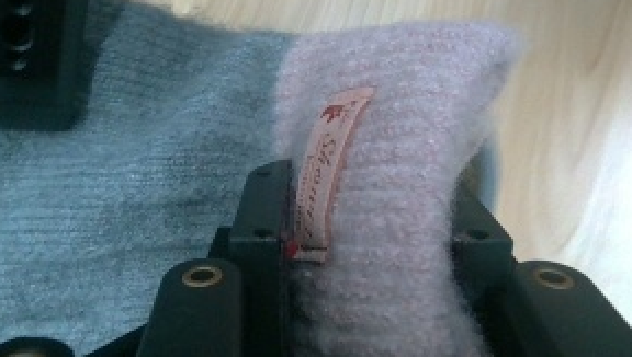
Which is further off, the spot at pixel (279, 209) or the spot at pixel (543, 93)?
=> The more distant is the spot at pixel (543, 93).
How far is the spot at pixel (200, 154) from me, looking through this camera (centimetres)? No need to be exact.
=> It's about 13 cm away.
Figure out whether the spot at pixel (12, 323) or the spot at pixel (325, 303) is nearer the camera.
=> The spot at pixel (325, 303) is closest.
